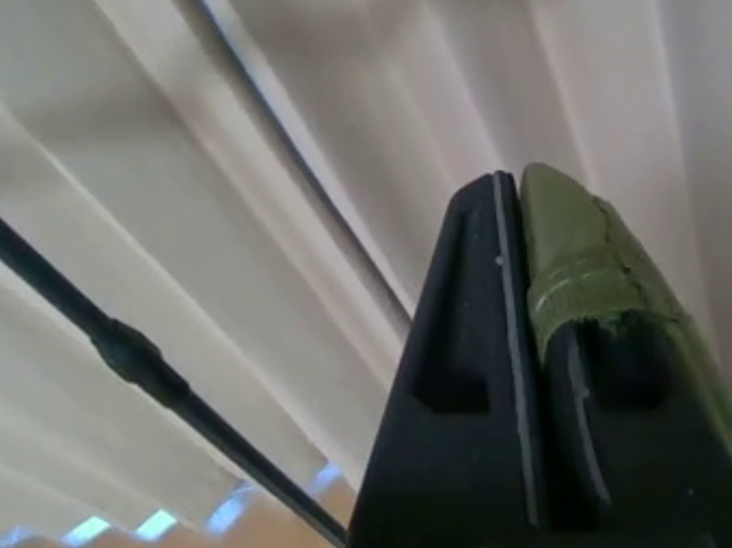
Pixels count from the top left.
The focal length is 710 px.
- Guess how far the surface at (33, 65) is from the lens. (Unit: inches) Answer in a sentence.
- The camera is separated from the surface at (33, 65) by 26.3 in.
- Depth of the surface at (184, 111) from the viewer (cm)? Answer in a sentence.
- Relative to the camera, the surface at (184, 111) sits at a depth of 74.7 cm.
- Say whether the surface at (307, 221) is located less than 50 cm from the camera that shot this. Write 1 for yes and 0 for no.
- 0
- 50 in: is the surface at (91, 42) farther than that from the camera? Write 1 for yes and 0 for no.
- 0
